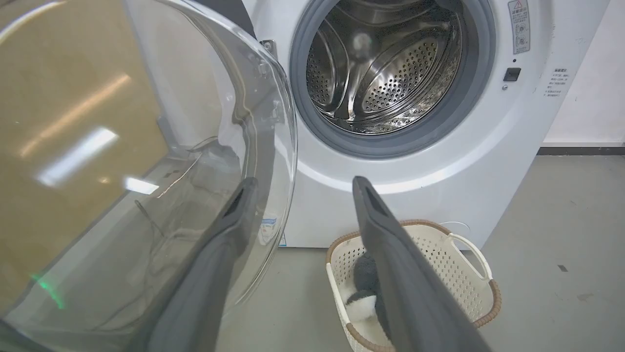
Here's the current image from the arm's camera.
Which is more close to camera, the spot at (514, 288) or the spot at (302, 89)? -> spot at (302, 89)
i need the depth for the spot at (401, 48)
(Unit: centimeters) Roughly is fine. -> 71
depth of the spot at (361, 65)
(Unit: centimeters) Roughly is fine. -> 75
